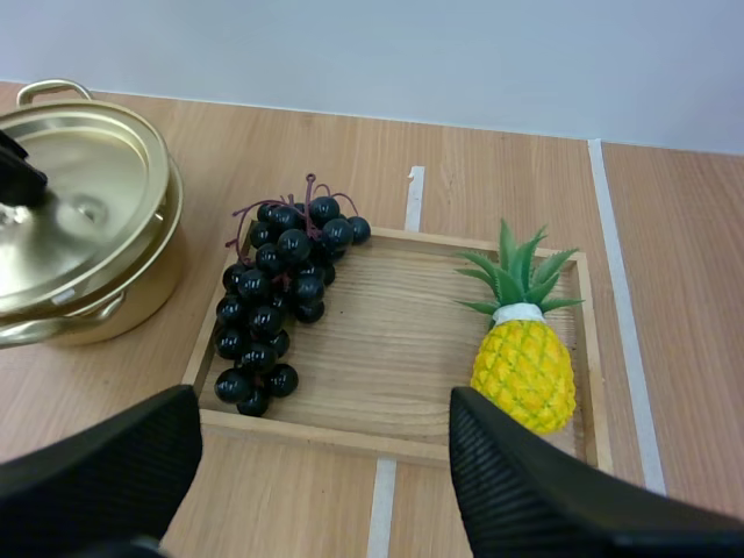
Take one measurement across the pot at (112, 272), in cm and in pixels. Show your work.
Actual size ≈ 17.1 cm
Edge pixels: (91, 98), (91, 342)
Size in the image = 342 − 98 = 244 px
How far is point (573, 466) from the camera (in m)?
0.07
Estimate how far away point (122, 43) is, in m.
0.40
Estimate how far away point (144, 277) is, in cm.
28.3
